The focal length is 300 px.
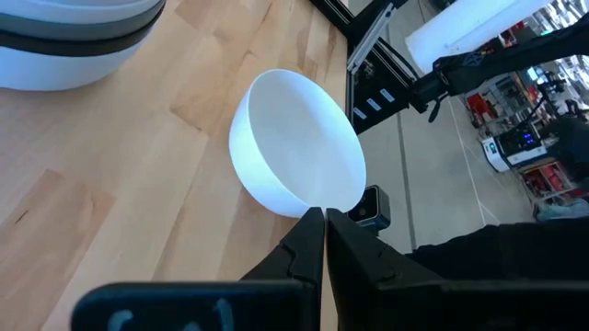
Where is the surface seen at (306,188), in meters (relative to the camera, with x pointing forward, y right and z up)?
(0.341, 0.011, -0.023)

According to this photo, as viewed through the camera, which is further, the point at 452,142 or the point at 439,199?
the point at 452,142

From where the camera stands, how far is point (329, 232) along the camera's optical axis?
0.289 feet

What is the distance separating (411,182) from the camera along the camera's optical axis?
2.07 metres

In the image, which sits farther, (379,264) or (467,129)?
(467,129)

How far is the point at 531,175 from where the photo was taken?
3.62 m

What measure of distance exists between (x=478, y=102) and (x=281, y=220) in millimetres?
3890

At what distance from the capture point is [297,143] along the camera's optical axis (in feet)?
1.20

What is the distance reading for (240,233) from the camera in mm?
268

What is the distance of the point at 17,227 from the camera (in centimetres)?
16.9

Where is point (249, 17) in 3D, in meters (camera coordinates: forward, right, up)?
(0.411, -0.066, 0.210)

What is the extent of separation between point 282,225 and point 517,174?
473.7 cm

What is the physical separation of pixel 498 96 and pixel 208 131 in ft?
13.02

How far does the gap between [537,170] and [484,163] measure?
0.77 m

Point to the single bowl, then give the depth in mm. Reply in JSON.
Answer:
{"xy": [294, 147], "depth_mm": 359}

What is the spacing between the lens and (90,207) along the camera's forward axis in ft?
0.64

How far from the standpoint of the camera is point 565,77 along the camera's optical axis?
9.955 ft

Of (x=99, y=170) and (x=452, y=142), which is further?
(x=452, y=142)
